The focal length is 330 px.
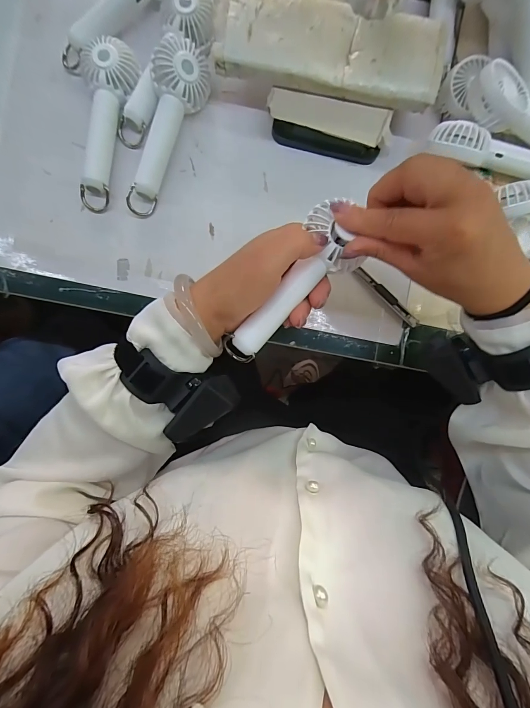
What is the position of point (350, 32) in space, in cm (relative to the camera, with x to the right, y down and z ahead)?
(8.0, -30.1, 30.8)

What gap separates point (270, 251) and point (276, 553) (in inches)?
7.60

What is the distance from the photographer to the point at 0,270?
13.64 inches

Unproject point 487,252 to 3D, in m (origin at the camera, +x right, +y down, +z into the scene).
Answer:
(0.136, -0.062, 0.202)

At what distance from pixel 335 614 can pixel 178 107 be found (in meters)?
0.432

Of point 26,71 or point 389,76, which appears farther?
point 26,71

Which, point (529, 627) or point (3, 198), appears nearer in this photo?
point (529, 627)

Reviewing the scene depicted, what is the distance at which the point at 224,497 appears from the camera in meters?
0.209

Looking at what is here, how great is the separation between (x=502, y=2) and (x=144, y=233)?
0.410 meters

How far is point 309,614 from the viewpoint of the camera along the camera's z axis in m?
0.164

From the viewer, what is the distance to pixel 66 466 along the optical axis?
0.258 metres

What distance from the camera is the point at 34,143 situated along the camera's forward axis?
1.142 feet

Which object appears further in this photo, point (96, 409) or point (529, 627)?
point (96, 409)

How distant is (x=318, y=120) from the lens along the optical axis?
0.332m

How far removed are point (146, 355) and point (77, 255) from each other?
18.6cm

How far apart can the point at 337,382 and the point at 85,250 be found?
0.551 m

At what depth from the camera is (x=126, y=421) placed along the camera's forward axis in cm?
25.7

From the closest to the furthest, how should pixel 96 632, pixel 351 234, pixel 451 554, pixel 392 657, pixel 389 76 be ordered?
pixel 96 632 → pixel 392 657 → pixel 451 554 → pixel 351 234 → pixel 389 76

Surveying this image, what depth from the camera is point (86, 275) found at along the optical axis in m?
0.353

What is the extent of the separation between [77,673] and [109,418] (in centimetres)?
16.1

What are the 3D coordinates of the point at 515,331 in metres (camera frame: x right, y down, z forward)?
(0.174, -0.015, 0.229)

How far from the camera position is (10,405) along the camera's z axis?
0.553 metres

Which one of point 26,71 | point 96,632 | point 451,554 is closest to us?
point 96,632
